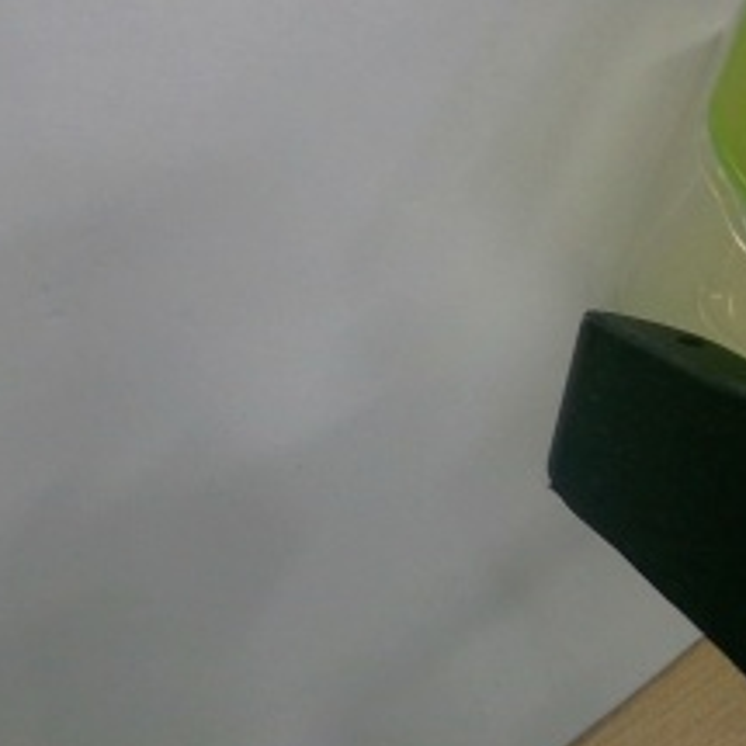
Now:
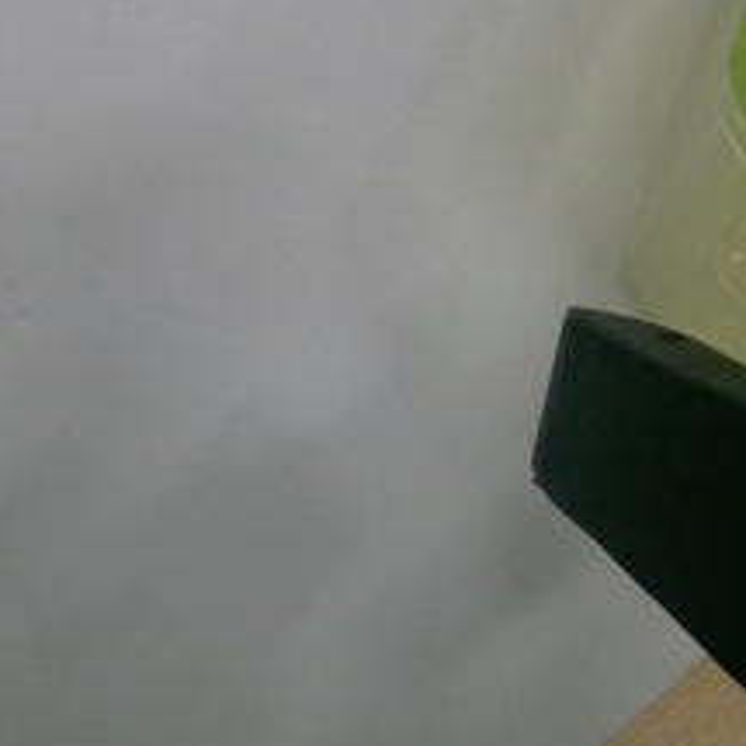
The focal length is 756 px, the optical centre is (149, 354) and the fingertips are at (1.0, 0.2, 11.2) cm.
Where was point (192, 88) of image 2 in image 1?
[221, 118]
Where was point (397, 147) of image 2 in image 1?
[406, 182]
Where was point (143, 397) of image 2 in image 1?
[158, 399]
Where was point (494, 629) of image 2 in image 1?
[482, 627]
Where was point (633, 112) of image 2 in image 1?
[623, 159]
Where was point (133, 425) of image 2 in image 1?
[147, 424]
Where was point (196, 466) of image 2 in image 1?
[205, 465]
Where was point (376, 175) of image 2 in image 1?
[386, 206]
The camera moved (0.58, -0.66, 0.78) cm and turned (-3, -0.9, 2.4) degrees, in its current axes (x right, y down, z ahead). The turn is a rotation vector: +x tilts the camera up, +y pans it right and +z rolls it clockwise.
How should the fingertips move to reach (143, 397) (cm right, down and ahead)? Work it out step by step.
In image 1: (158, 399)
Lens distortion: small
With the camera's turn undone = (158, 399) rotated by (3, 0.9, -2.4) degrees = (171, 359)
Disparity in y = 359 − 397 = -38 px
Pixels from centre = 359 − 354 = 5 px
Depth = (focal length × move down − pixels from centre × move ahead) ÷ disparity = (756 × (-0.66) − 5 × 0.78) ÷ (-38) = (-498.96 − 3.9) ÷ (-38) = -502.86 ÷ (-38) = 13.2 cm
Right of the camera = (x − centre x) × depth ÷ focal length = (143 − 149) × 13.2 ÷ 756 = -0.1 cm
Down from the camera = (y − centre y) × depth ÷ focal length = (397 − 354) × 13.2 ÷ 756 = 0.8 cm
From the fingertips = (right, down, depth) − fingertips = (-0.1, 0.8, 13.2) − (1.0, 0.2, 11.2) = (-1.1, 0.6, 2.0) cm
Between the fingers? no
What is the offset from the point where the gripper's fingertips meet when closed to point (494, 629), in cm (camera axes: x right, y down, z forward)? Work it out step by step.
In image 1: (482, 627)
Lens distortion: small
With the camera's turn undone = (482, 627) rotated by (3, 0.9, -2.4) degrees = (501, 571)
Disparity in y = 571 − 629 = -58 px
Pixels from centre = 571 − 354 = 217 px
Depth = (focal length × move down − pixels from centre × move ahead) ÷ disparity = (756 × (-0.66) − 217 × 0.78) ÷ (-58) = (-498.96 − 169.26) ÷ (-58) = -668.22 ÷ (-58) = 11.5 cm
Right of the camera = (x − centre x) × depth ÷ focal length = (494 − 149) × 11.5 ÷ 756 = 5.2 cm
Down from the camera = (y − centre y) × depth ÷ focal length = (629 − 354) × 11.5 ÷ 756 = 4.2 cm
From the fingertips = (right, down, depth) − fingertips = (5.2, 4.2, 11.5) − (1.0, 0.2, 11.2) = (4.2, 4.0, 0.3) cm
Between the fingers? no
